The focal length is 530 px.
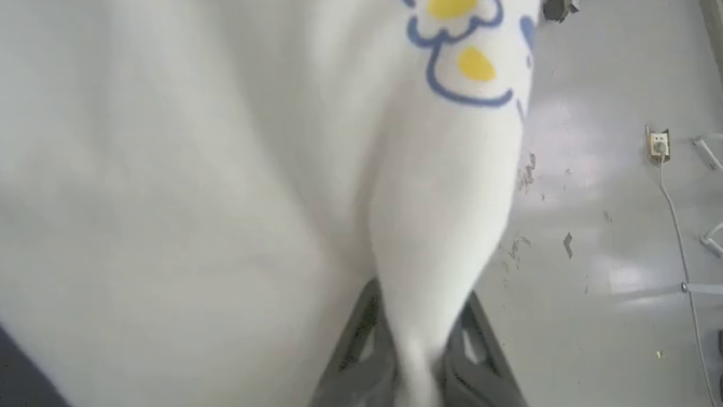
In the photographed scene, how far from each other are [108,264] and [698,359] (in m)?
2.245

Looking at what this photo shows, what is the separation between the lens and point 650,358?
5.158 ft

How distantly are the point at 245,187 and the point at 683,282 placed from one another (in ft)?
7.010

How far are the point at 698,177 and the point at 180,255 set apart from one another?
8.252 ft

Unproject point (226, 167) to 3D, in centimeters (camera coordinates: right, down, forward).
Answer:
(-3.1, -0.8, 12.8)

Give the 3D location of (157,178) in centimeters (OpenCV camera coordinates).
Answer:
(-4.8, -0.6, 12.9)

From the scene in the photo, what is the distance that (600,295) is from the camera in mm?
1421

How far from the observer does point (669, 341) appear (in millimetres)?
1696

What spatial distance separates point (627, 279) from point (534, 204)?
530mm

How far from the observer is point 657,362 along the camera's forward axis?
5.286 ft

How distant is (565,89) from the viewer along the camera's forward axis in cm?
145.1

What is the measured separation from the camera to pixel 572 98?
1481mm

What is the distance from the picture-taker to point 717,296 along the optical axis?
6.807 feet

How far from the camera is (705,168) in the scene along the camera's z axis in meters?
2.244

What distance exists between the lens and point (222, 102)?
124mm

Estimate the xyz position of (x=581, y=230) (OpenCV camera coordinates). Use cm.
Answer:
(59.7, 7.6, 139.7)
